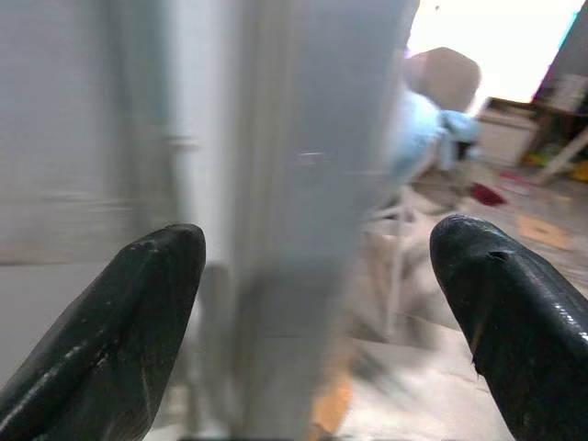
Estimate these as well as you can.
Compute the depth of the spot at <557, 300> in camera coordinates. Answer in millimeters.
64 millimeters.
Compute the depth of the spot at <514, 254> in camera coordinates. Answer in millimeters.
80 millimeters.
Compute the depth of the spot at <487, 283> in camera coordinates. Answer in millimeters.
75 millimeters.
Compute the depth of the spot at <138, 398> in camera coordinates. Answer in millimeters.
66 millimeters.
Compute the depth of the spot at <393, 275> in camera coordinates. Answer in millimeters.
937 millimeters.
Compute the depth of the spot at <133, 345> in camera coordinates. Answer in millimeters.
63 millimeters.
